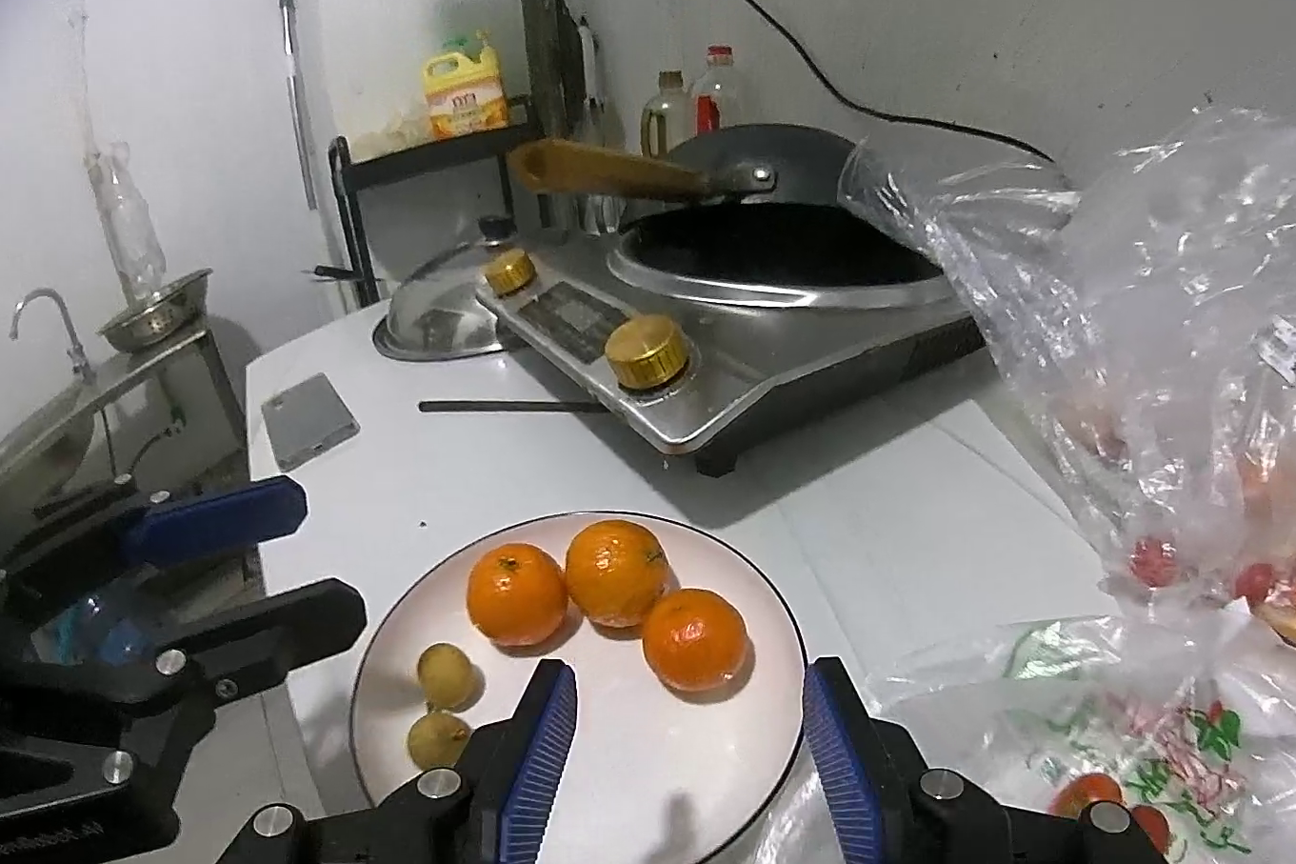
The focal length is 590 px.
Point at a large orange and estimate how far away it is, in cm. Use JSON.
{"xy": [614, 562], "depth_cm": 22.9}
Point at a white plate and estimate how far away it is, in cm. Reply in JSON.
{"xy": [667, 777], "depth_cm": 19.8}
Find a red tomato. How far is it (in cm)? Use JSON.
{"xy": [1096, 786], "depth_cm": 15.6}
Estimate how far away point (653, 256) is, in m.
0.40
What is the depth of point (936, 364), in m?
0.42
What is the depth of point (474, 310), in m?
0.56
